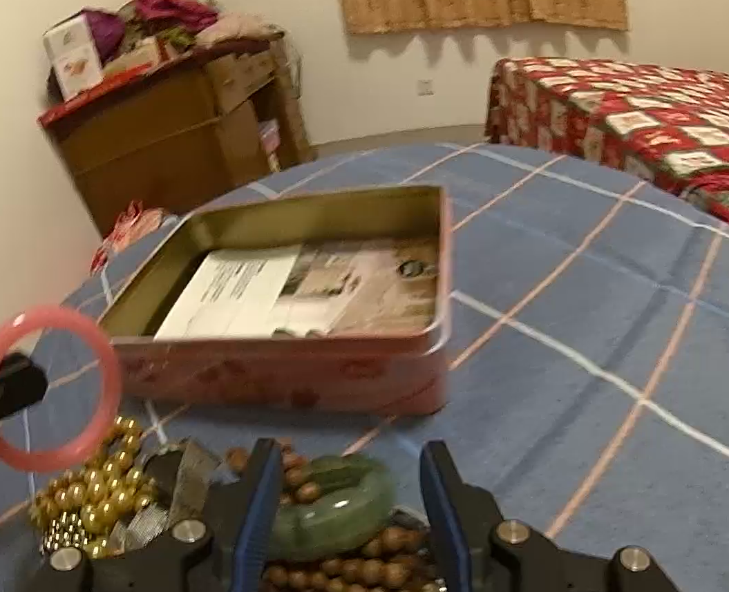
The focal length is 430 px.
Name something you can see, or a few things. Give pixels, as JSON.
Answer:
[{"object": "green bangle", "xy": [337, 506]}]

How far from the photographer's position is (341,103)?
2.163m

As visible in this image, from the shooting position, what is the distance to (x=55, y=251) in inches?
42.10

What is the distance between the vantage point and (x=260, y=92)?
5.575ft

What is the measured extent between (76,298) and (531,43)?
2.364 meters

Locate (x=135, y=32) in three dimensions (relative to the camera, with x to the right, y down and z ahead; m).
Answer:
(-0.797, -0.984, 1.147)

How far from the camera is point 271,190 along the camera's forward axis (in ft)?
1.397

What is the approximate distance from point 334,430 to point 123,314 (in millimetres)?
159

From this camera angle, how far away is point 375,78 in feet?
6.771

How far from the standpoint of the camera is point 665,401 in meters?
0.159

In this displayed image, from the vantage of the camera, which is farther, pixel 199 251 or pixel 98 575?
pixel 199 251

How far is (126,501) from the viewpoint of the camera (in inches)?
5.78

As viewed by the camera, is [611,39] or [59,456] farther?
[611,39]

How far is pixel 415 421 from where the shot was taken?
18.5cm

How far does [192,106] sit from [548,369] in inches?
46.50

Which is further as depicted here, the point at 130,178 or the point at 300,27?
the point at 300,27

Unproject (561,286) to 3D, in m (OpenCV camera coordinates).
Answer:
(0.120, -0.008, 0.240)

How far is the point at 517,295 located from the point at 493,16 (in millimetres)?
2141
